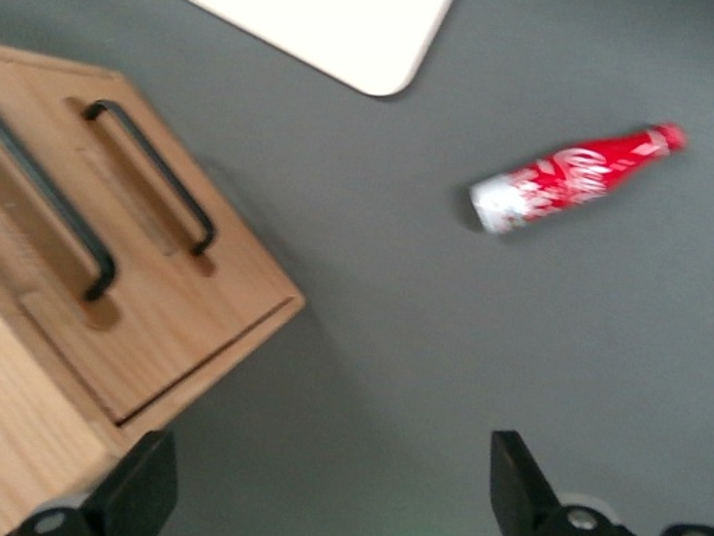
Input: the depth at the point at 49,105 in mm?
Output: Looks like 465 millimeters.
Input: need distance the point at 263,24 to the point at 27,269
Answer in mm.
Output: It's about 362 millimeters.
Input: Please compare the point at 263,24 and the point at 27,269 and say which is nearer to the camera.
Output: The point at 27,269 is the nearer one.
Input: Can you tell if the point at 85,142 is more than 700 millimeters away from the camera?
Output: no
Input: Work out how far the point at 475,259 is from the camera's viewpoint. Answer in mm.
Output: Its depth is about 575 millimeters.
Input: How far into the scene is the point at 691,347, counting from the camera in mm?
Output: 548 millimeters or so.
